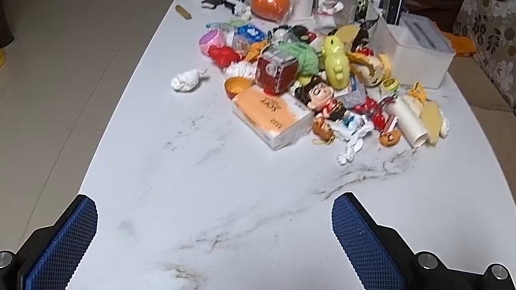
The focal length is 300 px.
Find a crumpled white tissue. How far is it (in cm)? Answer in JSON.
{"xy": [187, 79], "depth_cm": 56.6}
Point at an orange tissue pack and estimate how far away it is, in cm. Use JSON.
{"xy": [270, 114], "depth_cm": 47.5}
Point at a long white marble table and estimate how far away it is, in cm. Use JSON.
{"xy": [263, 239], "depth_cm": 36.7}
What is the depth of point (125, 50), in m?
2.049
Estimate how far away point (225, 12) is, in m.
0.828
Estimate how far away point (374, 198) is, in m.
0.397
